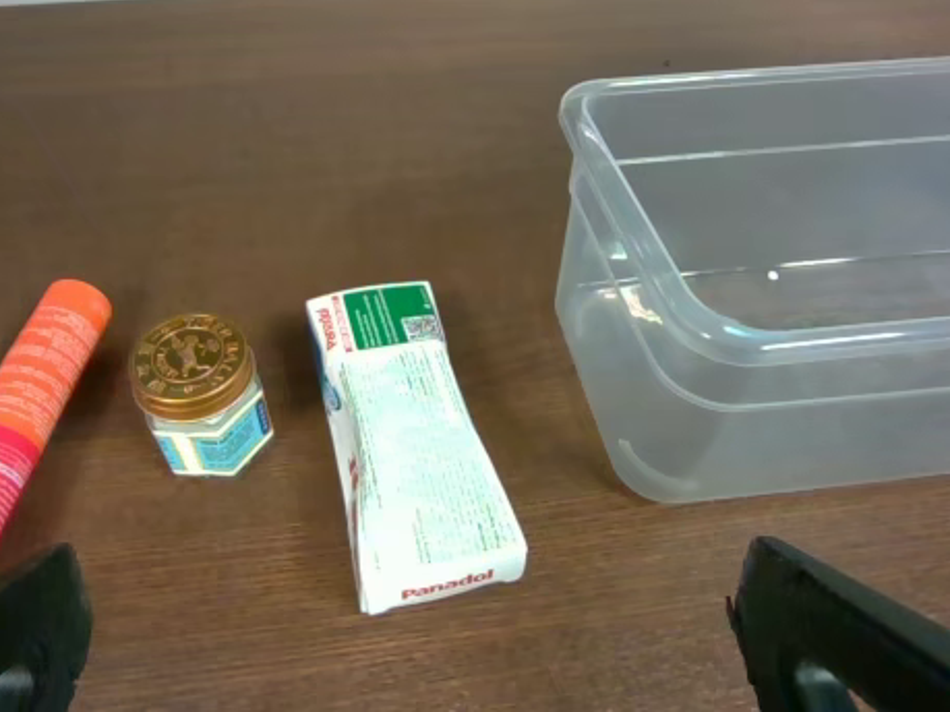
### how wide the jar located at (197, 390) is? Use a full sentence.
Edge to edge, the jar located at (197, 390) spans 3.8 centimetres.

